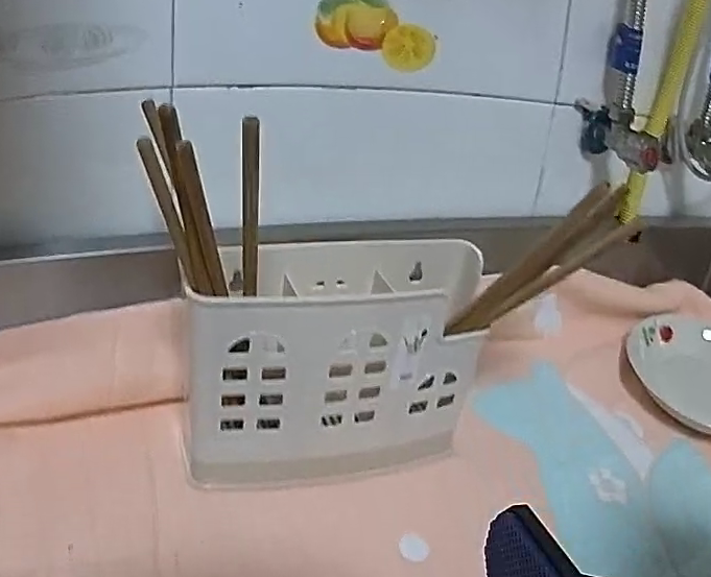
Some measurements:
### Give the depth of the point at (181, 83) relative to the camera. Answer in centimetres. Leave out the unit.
41.1

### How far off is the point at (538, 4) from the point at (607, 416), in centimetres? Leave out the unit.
35.0

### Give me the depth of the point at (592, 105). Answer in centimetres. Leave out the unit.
55.3

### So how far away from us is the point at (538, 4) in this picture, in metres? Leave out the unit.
0.488

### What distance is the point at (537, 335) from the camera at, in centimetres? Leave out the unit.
60.6

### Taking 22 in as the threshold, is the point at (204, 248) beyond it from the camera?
no

